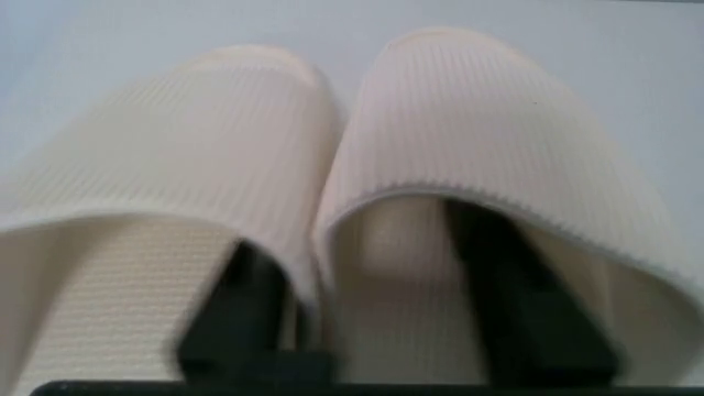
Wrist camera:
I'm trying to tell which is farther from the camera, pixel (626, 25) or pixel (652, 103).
pixel (626, 25)
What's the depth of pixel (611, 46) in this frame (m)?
0.202
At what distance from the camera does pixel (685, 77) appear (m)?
0.190
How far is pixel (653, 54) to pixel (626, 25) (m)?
0.026
